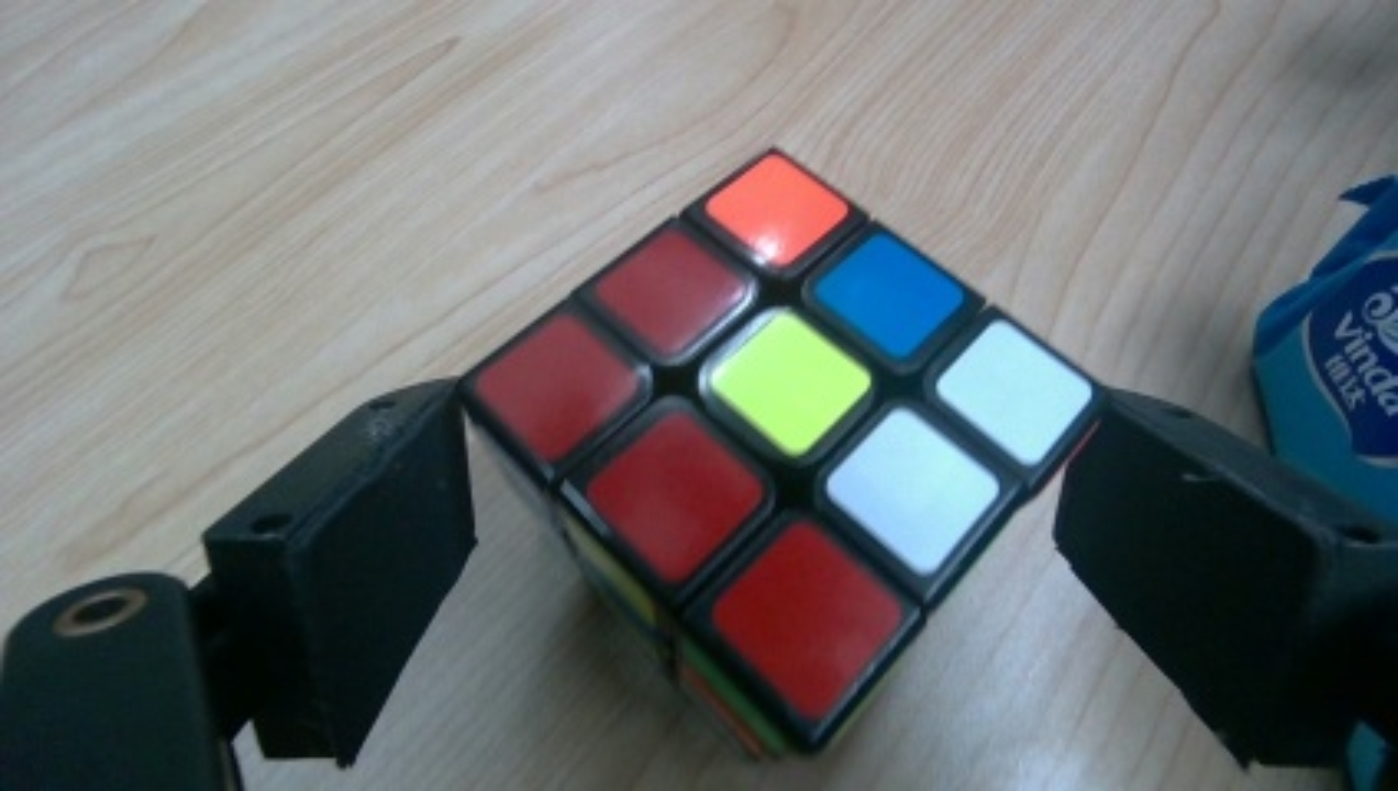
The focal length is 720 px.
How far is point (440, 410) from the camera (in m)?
0.082
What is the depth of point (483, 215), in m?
0.167
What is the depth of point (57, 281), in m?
0.156
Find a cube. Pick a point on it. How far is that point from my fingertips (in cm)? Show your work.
Where the fingertips would meet: pixel (760, 443), depth ≈ 11.4 cm
Cube: pixel (776, 439), depth ≈ 8.0 cm
Forward = object depth - fingertip depth = 8.0 - 11.4 = -3.4 cm
Right of the fingertips ≈ -0.1 cm
Down from the fingertips ≈ -0.3 cm
Total distance = sqrt(forward^2 + right^2 + down^2) = sqrt((-3.4)^2 + (-0.1)^2 + (-0.3)^2) = 3.4 cm
